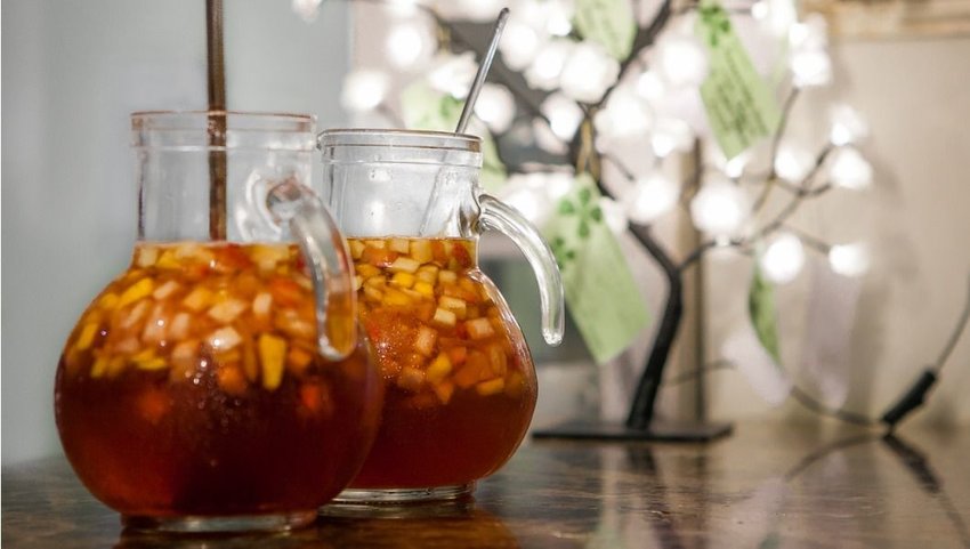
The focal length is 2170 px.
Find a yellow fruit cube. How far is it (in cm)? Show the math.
Location: (272, 360)
Endpoints: (269, 334), (273, 389)
Size in pixels = sqrt((273 - 269)^2 + (389 - 334)^2) = 55 px
True size ≈ 2.7 cm
Distance from the camera = focal length * true size / size in pixels = 2170 * 2.7 / 55 = 106.5 cm
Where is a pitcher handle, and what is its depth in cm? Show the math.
Location: (321, 264)
Endpoints: (293, 179), (348, 353)
Size in pixels = sqrt((348 - 293)^2 + (353 - 179)^2) = 182 px
True size ≈ 8.8 cm
Distance from the camera = focal length * true size / size in pixels = 2170 * 8.8 / 182 = 104.9 cm
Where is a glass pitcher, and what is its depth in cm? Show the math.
Location: (223, 338)
Endpoints: (205, 530), (240, 115)
Size in pixels = sqrt((240 - 205)^2 + (530 - 115)^2) = 416 px
True size ≈ 20.4 cm
Distance from the camera = focal length * true size / size in pixels = 2170 * 20.4 / 416 = 106.4 cm
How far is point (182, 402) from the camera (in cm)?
104.6
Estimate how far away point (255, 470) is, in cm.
105.6
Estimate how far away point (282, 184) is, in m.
1.084
